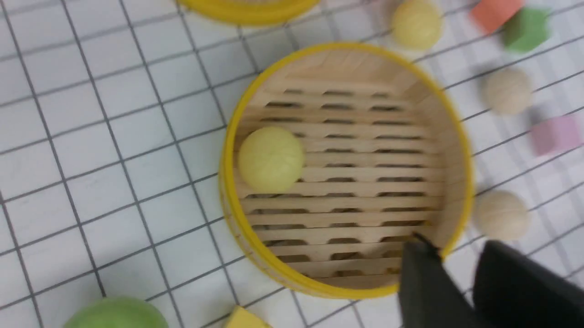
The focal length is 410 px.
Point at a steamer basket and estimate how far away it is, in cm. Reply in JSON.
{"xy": [384, 186], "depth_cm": 37.3}
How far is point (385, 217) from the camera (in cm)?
36.7
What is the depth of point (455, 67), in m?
0.462
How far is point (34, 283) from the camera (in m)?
0.322
